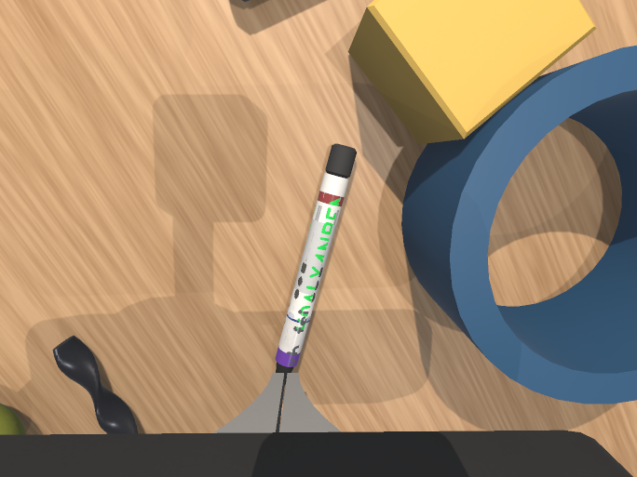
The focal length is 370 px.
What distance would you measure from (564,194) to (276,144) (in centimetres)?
11.2

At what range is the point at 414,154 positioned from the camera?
0.137 m

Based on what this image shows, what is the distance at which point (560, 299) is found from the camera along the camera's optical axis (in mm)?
148

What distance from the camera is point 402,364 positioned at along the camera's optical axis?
0.155m

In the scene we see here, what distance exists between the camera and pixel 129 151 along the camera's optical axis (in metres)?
0.132

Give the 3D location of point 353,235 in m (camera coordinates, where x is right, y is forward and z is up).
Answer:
(0.014, 0.142, 0.001)

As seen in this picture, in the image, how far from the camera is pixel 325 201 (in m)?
0.130

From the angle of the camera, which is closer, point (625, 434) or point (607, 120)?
point (607, 120)

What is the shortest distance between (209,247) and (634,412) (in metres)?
0.199

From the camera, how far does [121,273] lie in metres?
0.142

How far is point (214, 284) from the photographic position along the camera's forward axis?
0.474ft

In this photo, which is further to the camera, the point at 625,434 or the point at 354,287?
the point at 625,434

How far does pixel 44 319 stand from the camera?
0.475 feet

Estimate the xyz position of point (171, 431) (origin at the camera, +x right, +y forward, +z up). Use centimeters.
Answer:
(-6.4, 15.8, -8.4)

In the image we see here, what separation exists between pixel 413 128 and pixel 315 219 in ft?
0.152

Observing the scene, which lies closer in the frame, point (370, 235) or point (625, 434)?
point (370, 235)

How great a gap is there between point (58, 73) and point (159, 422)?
142 millimetres
